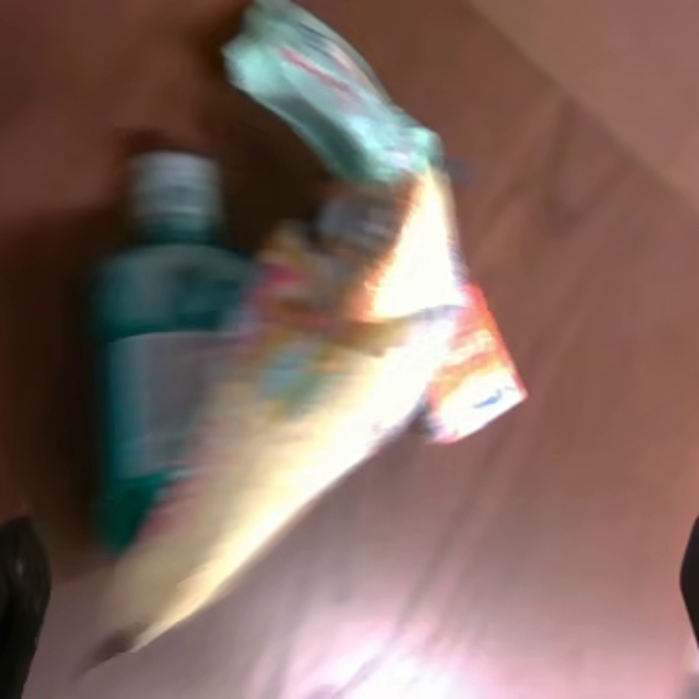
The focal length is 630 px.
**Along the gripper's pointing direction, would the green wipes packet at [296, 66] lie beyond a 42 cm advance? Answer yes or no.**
no

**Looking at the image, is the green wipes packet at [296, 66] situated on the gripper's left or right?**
left

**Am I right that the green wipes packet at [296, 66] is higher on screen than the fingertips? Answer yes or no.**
yes

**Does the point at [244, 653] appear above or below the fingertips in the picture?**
below

